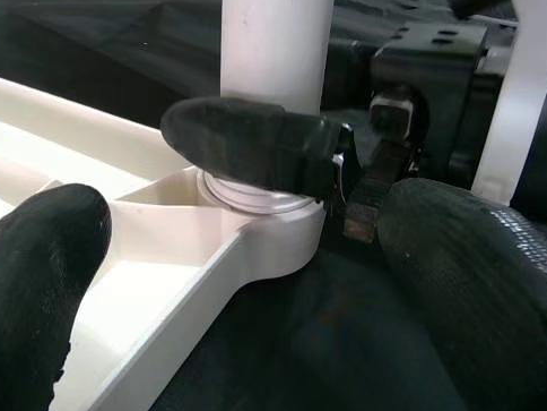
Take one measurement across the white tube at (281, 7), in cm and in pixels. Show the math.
Physical span ≈ 3.7 cm
Endpoints: (222, 5), (331, 10)
Apparent span = √((331 - 222)² + (10 - 5)²) = 109 px
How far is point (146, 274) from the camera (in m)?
0.189
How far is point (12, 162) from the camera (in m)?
0.215
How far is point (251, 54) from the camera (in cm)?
15.9
